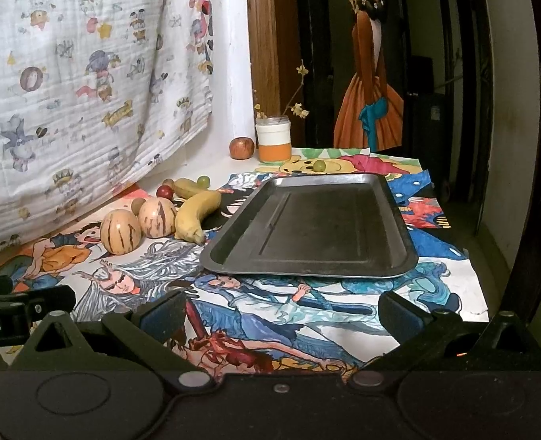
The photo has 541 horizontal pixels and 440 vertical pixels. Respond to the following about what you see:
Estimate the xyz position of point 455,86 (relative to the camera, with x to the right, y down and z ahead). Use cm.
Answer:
(151.3, -111.1, 192.1)

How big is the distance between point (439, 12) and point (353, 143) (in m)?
1.868

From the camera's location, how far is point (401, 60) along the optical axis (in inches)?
48.44

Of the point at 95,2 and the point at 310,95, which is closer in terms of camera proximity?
the point at 95,2

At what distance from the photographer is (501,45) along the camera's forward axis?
96.7 centimetres

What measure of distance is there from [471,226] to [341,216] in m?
1.821

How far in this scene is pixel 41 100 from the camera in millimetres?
283

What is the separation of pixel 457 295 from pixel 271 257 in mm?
179

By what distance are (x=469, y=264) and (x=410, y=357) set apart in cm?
23.2

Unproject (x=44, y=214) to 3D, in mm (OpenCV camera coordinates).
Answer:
(-308, -9, 318)

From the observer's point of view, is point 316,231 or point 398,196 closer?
point 316,231

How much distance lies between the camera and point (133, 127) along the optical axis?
0.453 metres

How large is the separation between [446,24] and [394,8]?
117.2cm

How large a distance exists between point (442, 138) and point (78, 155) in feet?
7.070

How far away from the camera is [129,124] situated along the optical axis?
1.450 ft

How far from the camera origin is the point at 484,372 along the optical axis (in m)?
0.046

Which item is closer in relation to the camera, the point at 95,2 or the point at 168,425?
the point at 168,425

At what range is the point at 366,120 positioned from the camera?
115.4 cm

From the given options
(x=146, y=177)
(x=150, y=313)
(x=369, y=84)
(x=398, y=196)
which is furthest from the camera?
(x=369, y=84)

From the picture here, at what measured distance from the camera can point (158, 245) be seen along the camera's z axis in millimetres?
323

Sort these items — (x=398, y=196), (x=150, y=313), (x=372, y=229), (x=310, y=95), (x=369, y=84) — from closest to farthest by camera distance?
(x=150, y=313) → (x=372, y=229) → (x=398, y=196) → (x=310, y=95) → (x=369, y=84)

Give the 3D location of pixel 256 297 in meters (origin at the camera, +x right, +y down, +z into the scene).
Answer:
(-0.011, 0.062, 0.236)

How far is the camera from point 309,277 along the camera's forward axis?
0.851 ft
